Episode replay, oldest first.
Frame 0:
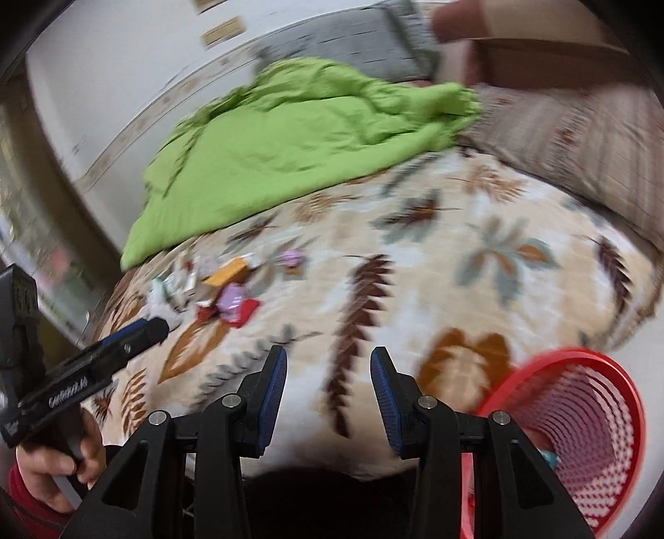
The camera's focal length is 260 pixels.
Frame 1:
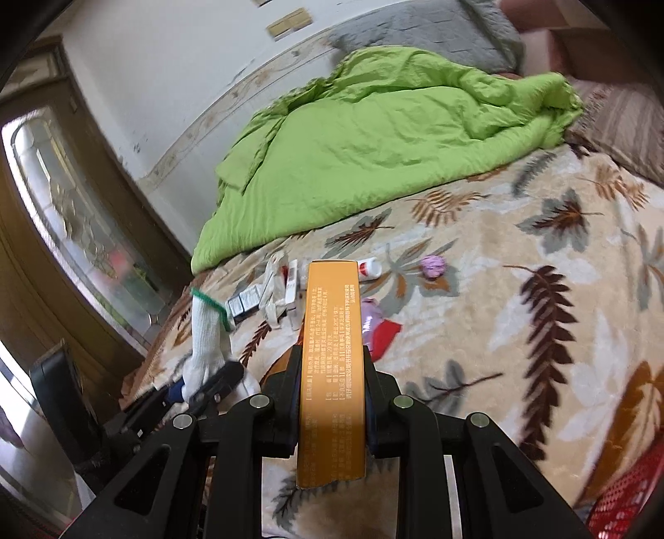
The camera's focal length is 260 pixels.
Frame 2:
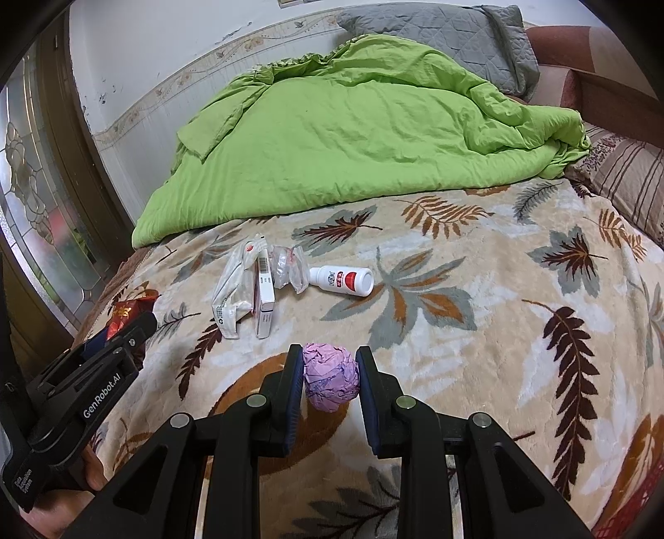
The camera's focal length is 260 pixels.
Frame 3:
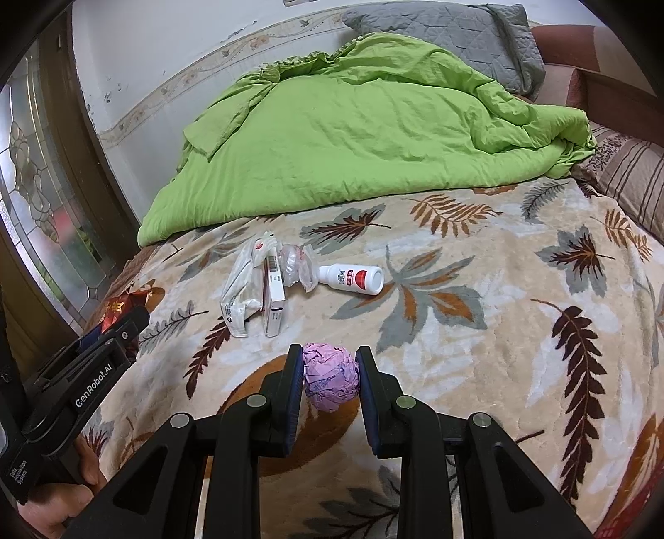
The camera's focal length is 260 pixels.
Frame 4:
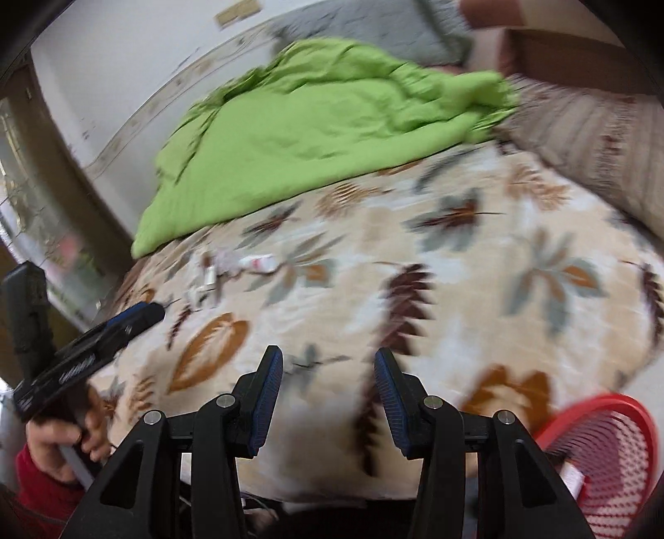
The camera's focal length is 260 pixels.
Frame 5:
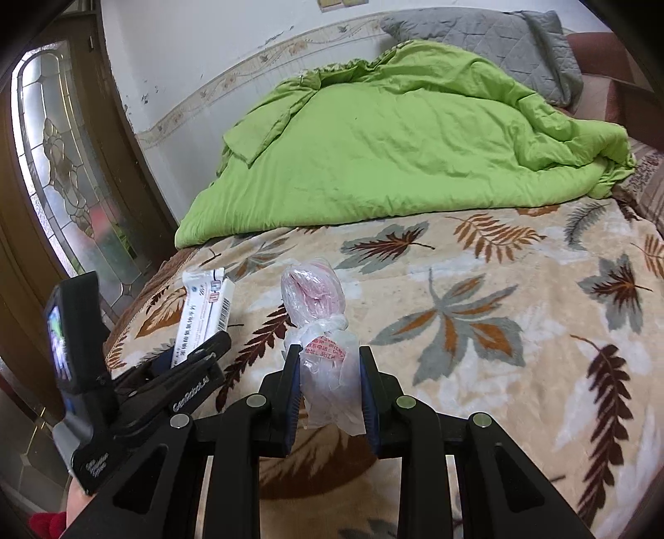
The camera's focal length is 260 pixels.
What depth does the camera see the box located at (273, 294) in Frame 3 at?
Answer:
0.247m
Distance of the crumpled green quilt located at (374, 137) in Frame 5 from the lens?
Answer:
0.489m
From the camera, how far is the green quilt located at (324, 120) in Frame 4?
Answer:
0.577m
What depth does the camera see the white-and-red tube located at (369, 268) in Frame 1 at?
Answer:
0.338m
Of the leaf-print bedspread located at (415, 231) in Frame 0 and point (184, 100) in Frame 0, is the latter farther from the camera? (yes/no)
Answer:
yes
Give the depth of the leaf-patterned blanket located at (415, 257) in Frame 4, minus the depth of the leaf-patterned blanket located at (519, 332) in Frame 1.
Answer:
0.131m
